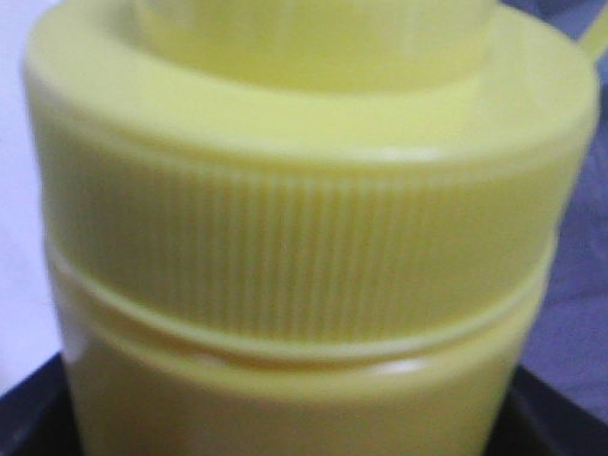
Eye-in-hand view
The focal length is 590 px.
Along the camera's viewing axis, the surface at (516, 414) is 69 mm out.
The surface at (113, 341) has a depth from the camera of 56 mm.
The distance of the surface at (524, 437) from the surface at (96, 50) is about 63 mm.
